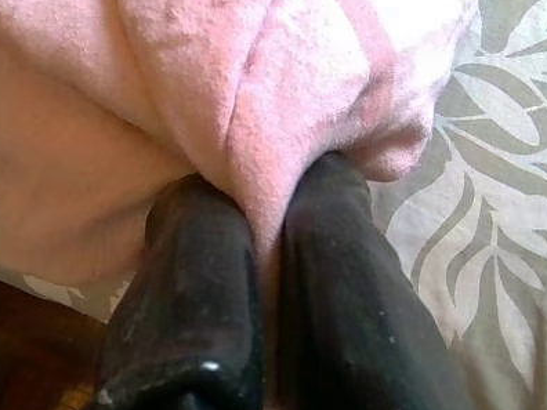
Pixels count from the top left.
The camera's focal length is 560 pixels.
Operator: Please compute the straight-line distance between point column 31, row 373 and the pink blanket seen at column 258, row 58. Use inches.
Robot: Roughly 27.2 inches
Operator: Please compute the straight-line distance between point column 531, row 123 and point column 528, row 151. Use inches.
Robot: Roughly 0.5 inches
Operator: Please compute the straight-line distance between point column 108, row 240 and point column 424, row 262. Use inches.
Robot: Roughly 6.8 inches
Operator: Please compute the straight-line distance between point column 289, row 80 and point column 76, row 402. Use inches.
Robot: Roughly 27.0 inches
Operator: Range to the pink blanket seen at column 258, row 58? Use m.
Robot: Roughly 0.070 meters
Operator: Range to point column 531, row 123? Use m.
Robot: Roughly 0.250 meters
